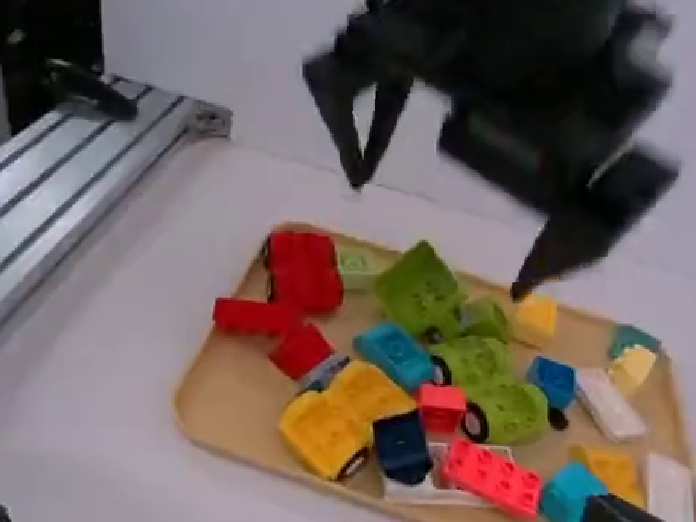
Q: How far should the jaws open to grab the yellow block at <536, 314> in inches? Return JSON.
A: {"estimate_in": 1.4}
